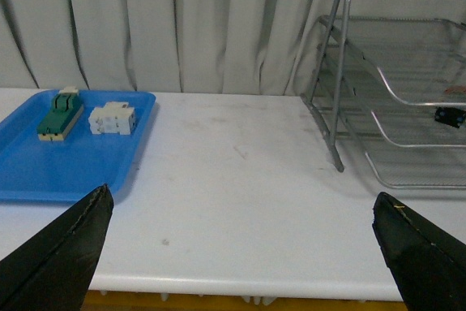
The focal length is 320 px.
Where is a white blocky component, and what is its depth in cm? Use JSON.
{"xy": [113, 119], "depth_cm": 60.0}
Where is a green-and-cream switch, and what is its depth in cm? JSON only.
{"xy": [60, 116], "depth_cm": 60.8}
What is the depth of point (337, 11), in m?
0.625
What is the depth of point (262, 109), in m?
0.722
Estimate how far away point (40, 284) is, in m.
0.066
